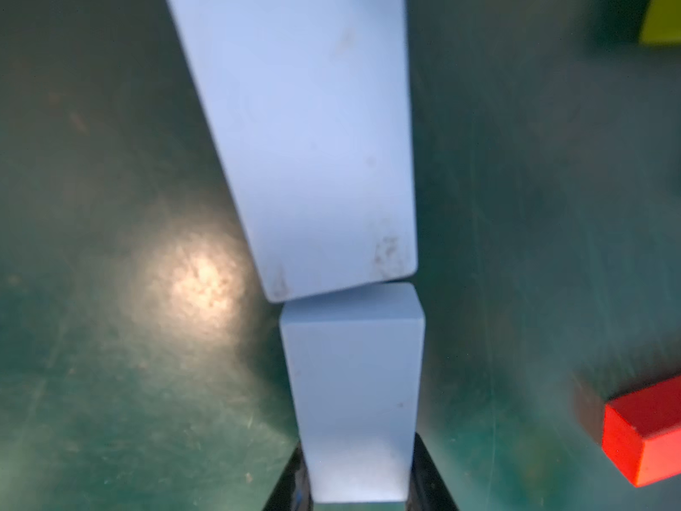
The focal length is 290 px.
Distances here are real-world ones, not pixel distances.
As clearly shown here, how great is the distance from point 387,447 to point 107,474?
3.61 inches

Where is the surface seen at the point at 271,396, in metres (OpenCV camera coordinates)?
(-0.020, 0.039, 0.084)

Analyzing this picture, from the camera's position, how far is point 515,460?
106mm

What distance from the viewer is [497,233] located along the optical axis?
6.5 cm

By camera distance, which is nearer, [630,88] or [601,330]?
[630,88]

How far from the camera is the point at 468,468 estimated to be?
10.6 centimetres

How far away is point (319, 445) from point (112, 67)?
0.274ft

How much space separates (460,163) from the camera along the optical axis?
59 mm

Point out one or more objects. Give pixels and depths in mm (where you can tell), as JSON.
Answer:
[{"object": "light blue bar", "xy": [354, 388]}, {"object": "mat", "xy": [86, 222], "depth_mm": 61}]

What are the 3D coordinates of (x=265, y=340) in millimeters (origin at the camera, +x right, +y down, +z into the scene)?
(-19, 21, 75)

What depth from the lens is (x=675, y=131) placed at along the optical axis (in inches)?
2.21

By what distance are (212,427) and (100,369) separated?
0.109 ft

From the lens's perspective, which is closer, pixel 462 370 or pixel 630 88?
pixel 630 88

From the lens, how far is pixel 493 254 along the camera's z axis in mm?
68

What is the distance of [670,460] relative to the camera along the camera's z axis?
8.4 cm

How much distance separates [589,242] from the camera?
0.067m

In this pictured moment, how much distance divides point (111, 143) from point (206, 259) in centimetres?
2.5

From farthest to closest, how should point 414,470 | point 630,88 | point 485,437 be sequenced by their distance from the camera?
point 485,437 > point 414,470 > point 630,88
